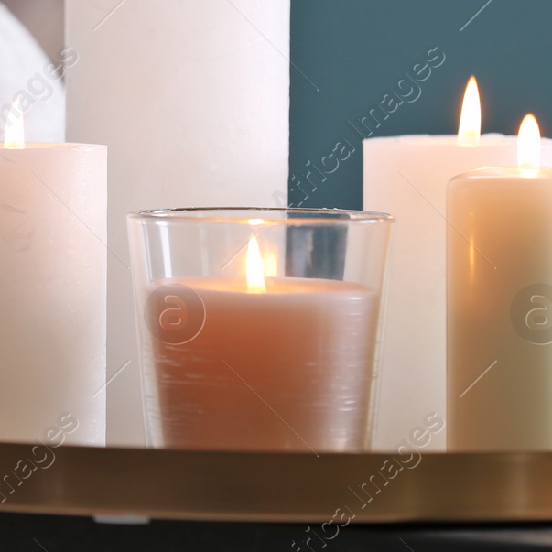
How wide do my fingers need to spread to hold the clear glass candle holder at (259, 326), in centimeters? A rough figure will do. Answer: ~7 centimeters
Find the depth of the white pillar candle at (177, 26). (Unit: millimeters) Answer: ~802 millimeters
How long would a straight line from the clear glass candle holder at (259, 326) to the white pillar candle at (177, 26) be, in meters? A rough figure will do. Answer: ~0.12 meters
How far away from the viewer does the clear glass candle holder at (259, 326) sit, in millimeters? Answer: ~729 millimeters
